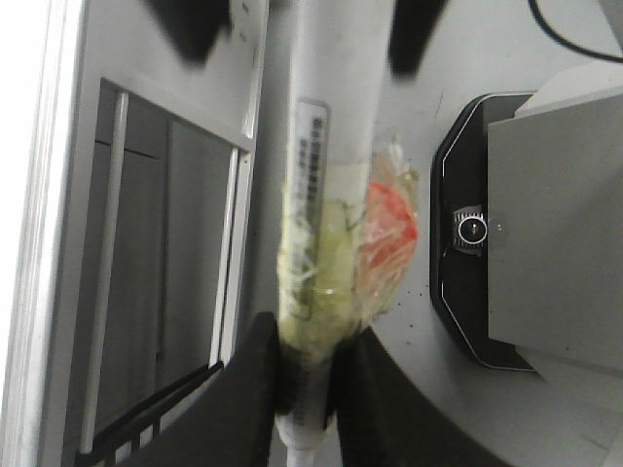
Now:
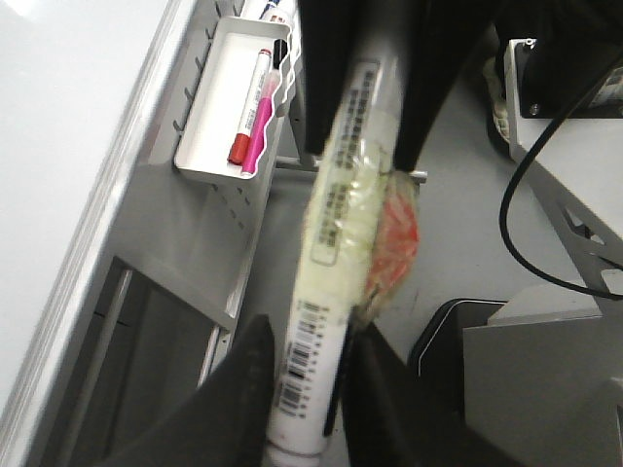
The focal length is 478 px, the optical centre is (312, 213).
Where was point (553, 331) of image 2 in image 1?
[582, 113]
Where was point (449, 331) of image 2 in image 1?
[474, 127]
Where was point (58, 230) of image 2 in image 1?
[23, 48]
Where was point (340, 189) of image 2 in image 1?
moved
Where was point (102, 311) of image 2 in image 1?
[105, 140]
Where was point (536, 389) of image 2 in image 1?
[559, 174]
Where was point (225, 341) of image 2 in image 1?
[246, 161]
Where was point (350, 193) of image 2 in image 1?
moved
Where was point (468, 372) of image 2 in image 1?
[492, 166]
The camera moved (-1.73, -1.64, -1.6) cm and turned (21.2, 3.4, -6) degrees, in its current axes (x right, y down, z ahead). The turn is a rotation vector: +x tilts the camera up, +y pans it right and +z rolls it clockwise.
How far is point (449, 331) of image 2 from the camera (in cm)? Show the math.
Match in image 1: (474, 127)
Lens distortion: small
Without the rotation = (474, 127) rotated by (-21.2, -3.4, 6) degrees = (443, 322)
Disparity in y = 322 - 331 = -9 px, too small to triangulate
Depth by eye ~ 93.6 cm
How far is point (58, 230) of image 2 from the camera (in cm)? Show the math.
Match in image 1: (23, 48)
Lens distortion: small
Without the rotation = (23, 48) rotated by (-21.2, -3.4, 6) degrees = (13, 199)
Disparity in x = 13 - 58 = -45 px
Pixels from centre = 13 - 312 = -299 px
Depth = (focal length * move right - pixels from centre * move ahead) / disparity = (478 * (-1.73) - (-299) * (-1.6)) / (-45) = (-826.94 - 478.4) / (-45) = -1305.34 / (-45) = 29.0 cm
